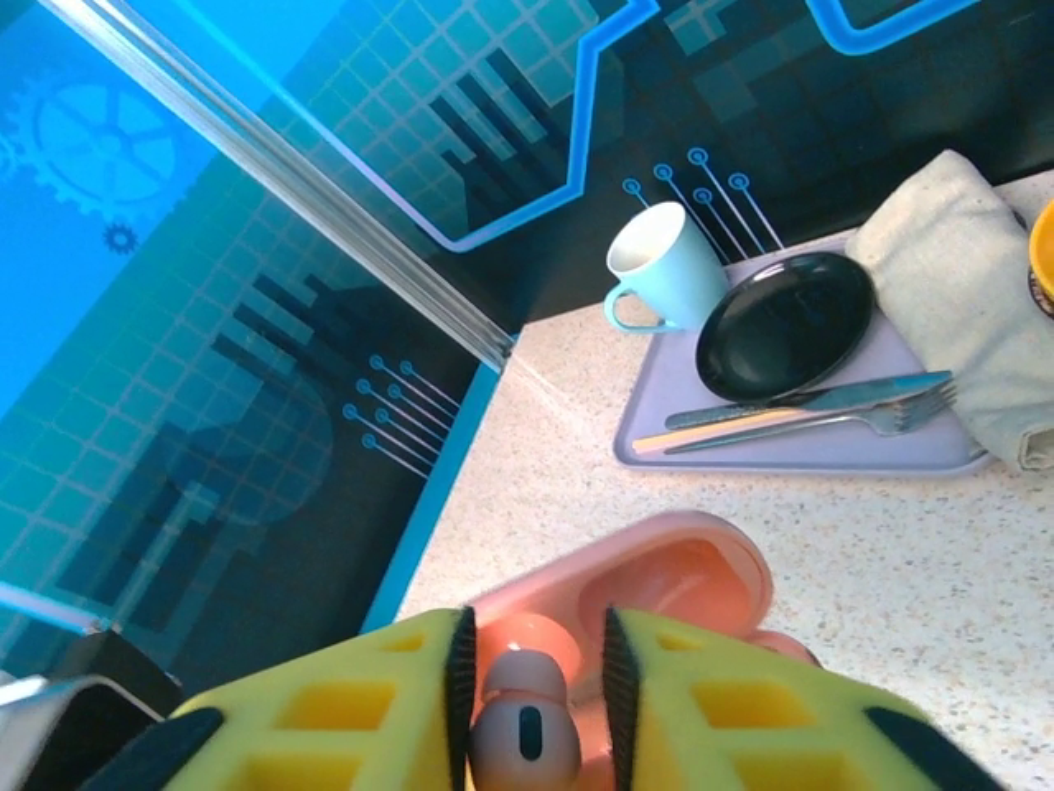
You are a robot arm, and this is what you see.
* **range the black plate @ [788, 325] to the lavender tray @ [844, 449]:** 0.130 m
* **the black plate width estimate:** 0.148 m
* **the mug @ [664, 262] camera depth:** 0.552 m
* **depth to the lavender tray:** 0.444 m
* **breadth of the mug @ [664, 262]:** 0.100 m
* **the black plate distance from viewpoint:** 0.531 m
